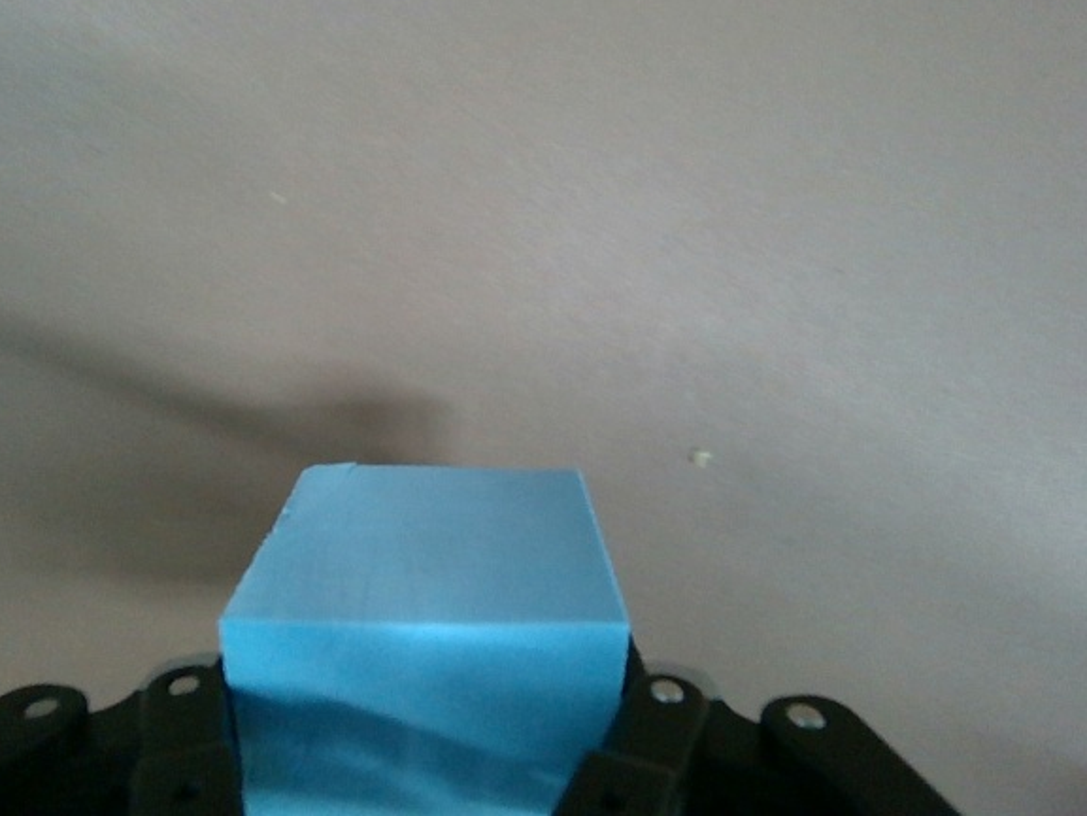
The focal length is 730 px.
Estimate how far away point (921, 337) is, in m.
0.234
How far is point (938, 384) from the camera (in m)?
0.239
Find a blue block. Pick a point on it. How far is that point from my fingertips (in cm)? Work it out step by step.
Where the fingertips would meet: at (443, 647), depth ≈ 16.4 cm
Blue block: at (427, 626), depth ≈ 10.5 cm
Ahead = object depth - fingertip depth = 10.5 - 16.4 = -5.9 cm
Right of the fingertips ≈ 0.1 cm
Down from the fingertips ≈ -2.6 cm
Straight-line distance = √(ahead² + right² + down²) = √((-5.9)² + 0.1² + (-2.6)²) = 6.4 cm
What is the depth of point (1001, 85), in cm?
22.2
